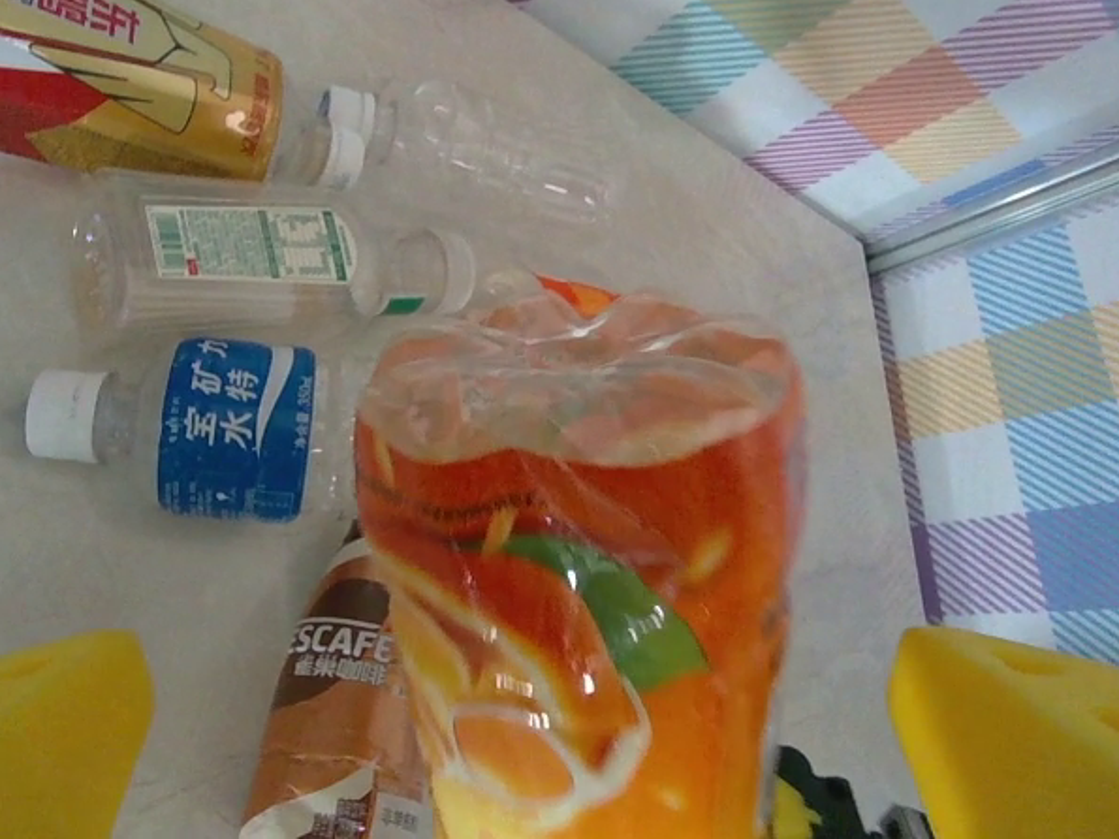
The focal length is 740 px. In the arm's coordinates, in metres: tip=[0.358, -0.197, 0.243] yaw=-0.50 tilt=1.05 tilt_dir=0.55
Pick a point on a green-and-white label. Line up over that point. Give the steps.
Green-and-white label: at (198, 241)
Going straight down, the gripper lands at: (85, 689)
Gap right in the picture ≈ -0.008 m, ignoring height (the point only appears right of the landing spot because of the viewpoint)
Gap up in the picture ≈ 0.142 m
Picture right, in the arm's axes = (cos(yaw), sin(yaw)) = (cos(-0.50), sin(-0.50)) = (0.878, -0.479)
Picture up, in the arm's axes = (-sin(yaw), cos(yaw)) = (0.479, 0.878)
Move = gap right × picture right + gap up × picture up = -0.008 × (0.878, -0.479) + 0.142 × (0.479, 0.878) = (0.061, 0.129) m
New position = tip + move = (0.358, -0.197) + (0.061, 0.129) = (0.419, -0.068) m
Length of the move = √(0.061² + 0.129²) = 0.143 m
Lined up before moving (within 0.02 m)? 0.143 ≥ 0.02, so no
